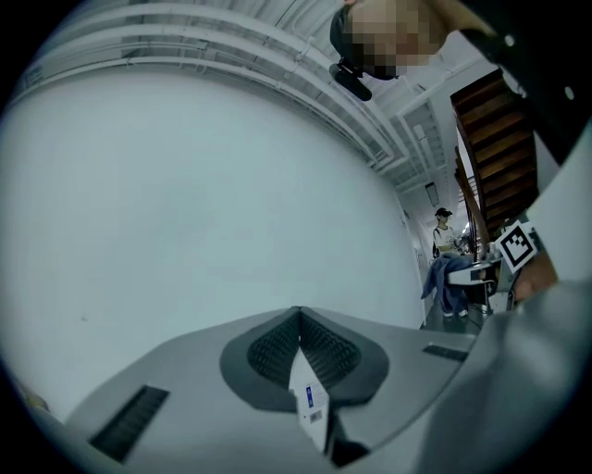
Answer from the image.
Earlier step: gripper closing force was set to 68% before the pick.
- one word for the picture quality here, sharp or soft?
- Soft
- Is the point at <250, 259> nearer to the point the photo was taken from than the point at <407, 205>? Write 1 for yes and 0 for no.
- 1
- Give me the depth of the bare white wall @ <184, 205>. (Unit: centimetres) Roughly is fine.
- It's about 35 cm away.
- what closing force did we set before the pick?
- The gripper closing force was set to 68%.
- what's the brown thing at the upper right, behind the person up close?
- A wooden staircase
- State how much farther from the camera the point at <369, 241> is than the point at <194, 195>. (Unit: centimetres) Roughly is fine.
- Just about 53 cm.
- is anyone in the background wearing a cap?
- Yes, a dark cap.
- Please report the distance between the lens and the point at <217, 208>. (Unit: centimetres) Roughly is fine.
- About 41 cm.
